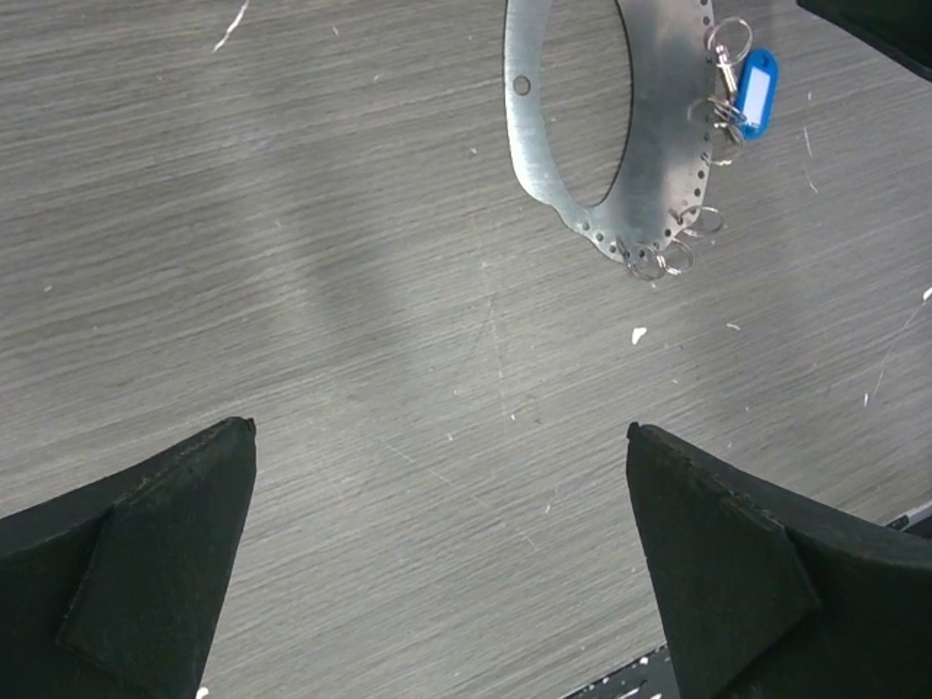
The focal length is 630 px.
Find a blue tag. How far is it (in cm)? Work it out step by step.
Pixel: (760, 72)
Edge pixels: (746, 139), (766, 49)
Span in the image = sqrt((766 - 746)**2 + (139 - 49)**2) = 92 px
True span ~ 4.9 cm
Distance from the camera = focal length * true span / span in the image = 630 * 4.9 / 92 = 33.6 cm
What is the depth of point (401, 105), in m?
0.278
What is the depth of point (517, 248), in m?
0.307
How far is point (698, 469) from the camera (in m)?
0.106
